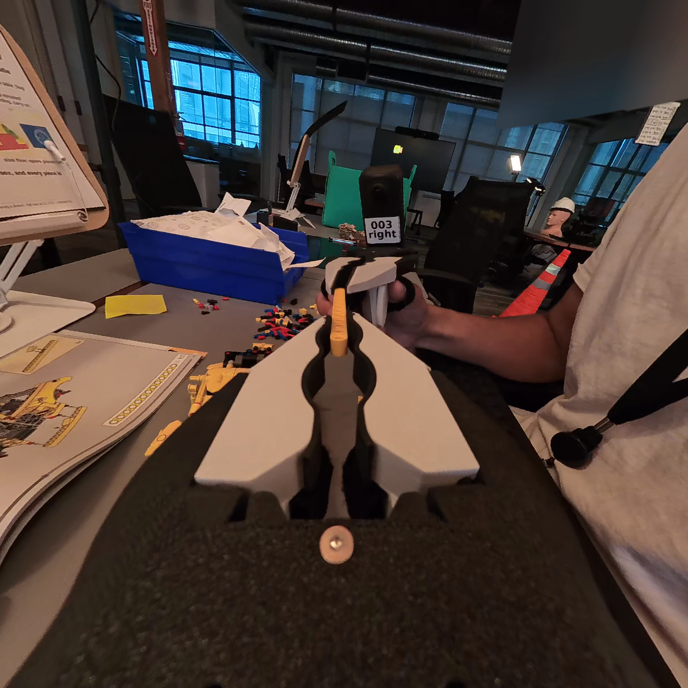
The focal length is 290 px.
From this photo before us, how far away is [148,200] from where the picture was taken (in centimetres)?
114.4

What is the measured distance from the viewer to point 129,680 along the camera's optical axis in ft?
0.121

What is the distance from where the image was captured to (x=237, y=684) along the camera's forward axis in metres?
0.037

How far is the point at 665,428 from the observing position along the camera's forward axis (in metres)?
0.209

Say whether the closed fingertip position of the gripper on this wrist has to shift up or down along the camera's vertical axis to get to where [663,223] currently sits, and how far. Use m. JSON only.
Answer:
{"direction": "up", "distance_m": 0.086}

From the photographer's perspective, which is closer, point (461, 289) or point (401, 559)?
point (401, 559)

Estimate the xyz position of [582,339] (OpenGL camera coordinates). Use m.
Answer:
(0.246, 0.005, -0.298)

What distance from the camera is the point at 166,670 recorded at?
3.8 centimetres

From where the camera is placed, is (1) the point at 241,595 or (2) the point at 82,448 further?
(2) the point at 82,448

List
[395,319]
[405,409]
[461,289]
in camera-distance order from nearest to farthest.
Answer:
[405,409] → [395,319] → [461,289]

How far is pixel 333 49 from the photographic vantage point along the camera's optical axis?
464.4 cm

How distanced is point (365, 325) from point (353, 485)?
0.185 m

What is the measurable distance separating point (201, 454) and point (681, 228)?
0.353 metres

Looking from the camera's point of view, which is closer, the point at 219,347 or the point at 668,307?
the point at 668,307

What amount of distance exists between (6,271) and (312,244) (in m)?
0.785

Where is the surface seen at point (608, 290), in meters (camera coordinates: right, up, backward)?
(0.258, 0.052, -0.281)

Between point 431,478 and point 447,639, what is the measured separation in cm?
2.7

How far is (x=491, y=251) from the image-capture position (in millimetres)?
1132

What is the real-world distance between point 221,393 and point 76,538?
20.6 centimetres

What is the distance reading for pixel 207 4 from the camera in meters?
3.837

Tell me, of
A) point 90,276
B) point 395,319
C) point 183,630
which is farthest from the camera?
point 90,276

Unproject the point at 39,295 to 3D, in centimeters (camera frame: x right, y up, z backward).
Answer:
(-46.3, 7.4, -43.8)

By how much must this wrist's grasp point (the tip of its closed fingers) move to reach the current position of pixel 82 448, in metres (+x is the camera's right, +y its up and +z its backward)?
(-0.200, -0.095, -0.069)

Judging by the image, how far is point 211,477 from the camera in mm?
64

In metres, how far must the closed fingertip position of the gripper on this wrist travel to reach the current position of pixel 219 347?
0.303

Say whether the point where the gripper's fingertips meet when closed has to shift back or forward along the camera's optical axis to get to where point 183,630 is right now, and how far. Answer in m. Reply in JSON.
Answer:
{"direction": "back", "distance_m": 0.112}

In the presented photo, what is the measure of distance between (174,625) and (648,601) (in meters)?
0.294
